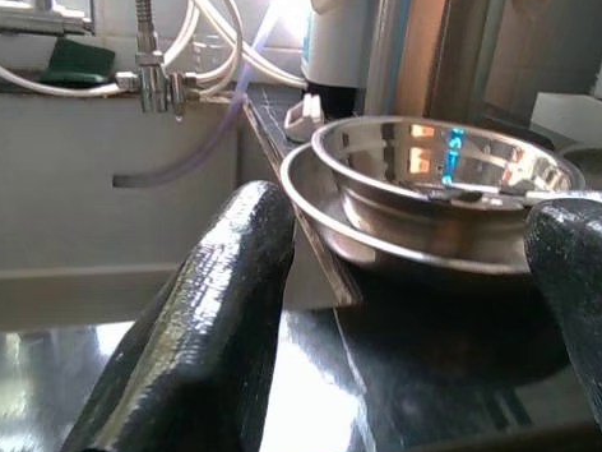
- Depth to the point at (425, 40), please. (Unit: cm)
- 41.3 centimetres
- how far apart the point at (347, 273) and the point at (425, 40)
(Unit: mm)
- 258 millimetres
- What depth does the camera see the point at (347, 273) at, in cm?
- 24.6 centimetres
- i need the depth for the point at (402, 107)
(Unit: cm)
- 44.0 centimetres
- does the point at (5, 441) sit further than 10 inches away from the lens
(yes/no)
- no
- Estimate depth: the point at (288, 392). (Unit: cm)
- 17.2 centimetres
